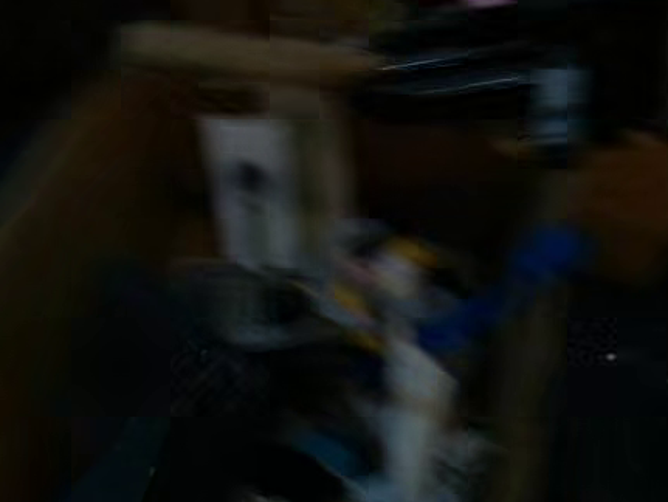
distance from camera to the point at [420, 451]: 32.0 cm
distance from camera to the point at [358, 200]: 45.6 cm
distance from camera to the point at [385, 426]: 33.9 cm
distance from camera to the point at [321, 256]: 41.2 cm
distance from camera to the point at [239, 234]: 42.8 cm
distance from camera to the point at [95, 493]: 7.1 cm
